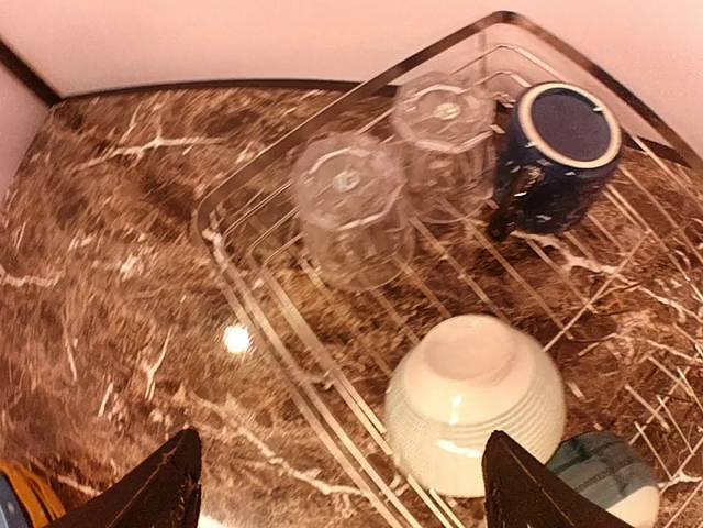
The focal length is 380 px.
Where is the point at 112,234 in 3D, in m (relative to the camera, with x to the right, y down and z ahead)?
(-0.264, -0.035, 0.380)

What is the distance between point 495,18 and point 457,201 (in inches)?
6.38

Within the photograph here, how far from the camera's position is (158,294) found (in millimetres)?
343

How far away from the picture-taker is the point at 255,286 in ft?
1.07

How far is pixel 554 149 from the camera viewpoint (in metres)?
0.20

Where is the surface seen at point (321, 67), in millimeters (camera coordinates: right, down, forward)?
(-23, -229, 397)

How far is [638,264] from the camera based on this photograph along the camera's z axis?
0.27m

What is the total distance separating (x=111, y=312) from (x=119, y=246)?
75 mm

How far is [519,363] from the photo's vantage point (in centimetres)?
16.7

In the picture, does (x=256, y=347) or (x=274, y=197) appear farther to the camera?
(x=274, y=197)

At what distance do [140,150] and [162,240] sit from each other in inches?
5.76

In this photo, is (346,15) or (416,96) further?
(346,15)

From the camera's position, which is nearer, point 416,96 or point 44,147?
point 416,96

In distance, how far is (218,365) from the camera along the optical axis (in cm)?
30.9

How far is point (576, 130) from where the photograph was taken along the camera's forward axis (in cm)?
19.8

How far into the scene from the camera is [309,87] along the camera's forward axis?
1.297ft

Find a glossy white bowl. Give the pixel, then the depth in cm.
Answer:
(472,402), 16.1 cm

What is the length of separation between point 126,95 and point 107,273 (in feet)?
0.95

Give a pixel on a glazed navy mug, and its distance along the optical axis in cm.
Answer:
(555, 154), 19.7 cm
